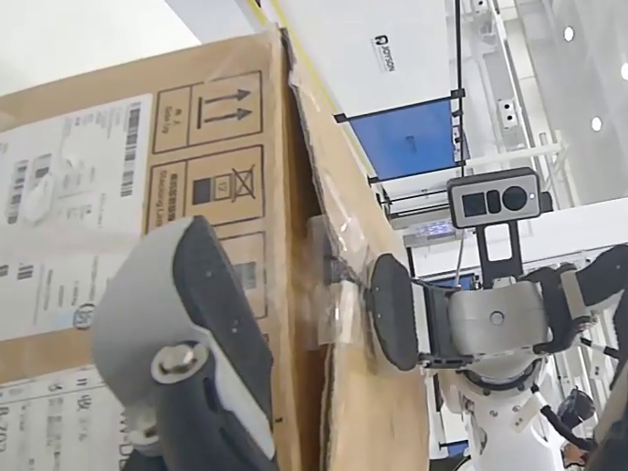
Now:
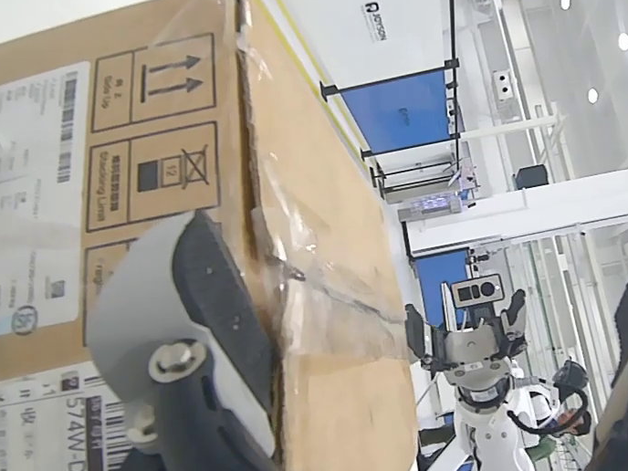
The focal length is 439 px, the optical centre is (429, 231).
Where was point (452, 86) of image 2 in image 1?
[458, 114]
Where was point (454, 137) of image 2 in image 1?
[459, 164]
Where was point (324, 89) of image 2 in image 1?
[335, 117]
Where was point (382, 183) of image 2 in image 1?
[388, 209]
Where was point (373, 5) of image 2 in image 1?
[382, 38]
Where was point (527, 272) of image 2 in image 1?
hidden
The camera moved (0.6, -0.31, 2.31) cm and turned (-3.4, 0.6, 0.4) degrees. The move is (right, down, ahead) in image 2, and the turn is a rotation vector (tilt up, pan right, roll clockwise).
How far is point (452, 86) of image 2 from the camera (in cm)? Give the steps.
Same point in image 1: (458, 114)
Lens distortion: small
With the camera's turn undone = (458, 114) rotated by (3.4, -0.6, -0.4) degrees = (453, 86)
Disparity in x = 453 − 452 = 1 px, too small to triangulate
Estimated depth ≈ 375.3 cm
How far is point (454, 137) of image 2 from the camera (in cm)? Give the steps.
Same point in image 1: (459, 164)
Lens distortion: small
With the camera's turn undone = (459, 164) rotated by (3.4, -0.6, -0.4) degrees = (454, 137)
Disparity in x = 454 − 454 = 0 px, too small to triangulate
Estimated depth ≈ 471.5 cm
